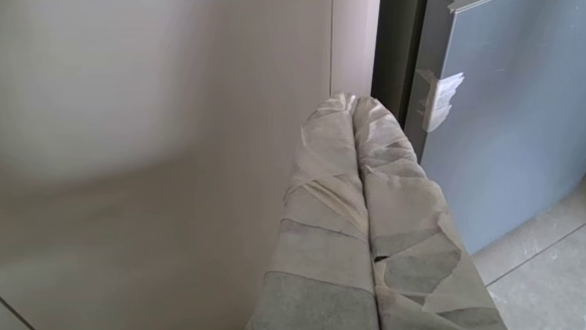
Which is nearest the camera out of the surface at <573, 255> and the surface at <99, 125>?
the surface at <99, 125>
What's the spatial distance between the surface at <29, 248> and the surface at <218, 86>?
254 millimeters
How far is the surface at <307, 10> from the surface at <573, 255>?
1016 millimeters
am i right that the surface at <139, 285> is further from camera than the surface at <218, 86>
yep
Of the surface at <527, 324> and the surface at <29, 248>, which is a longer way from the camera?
the surface at <527, 324>
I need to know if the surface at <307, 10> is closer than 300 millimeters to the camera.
nope
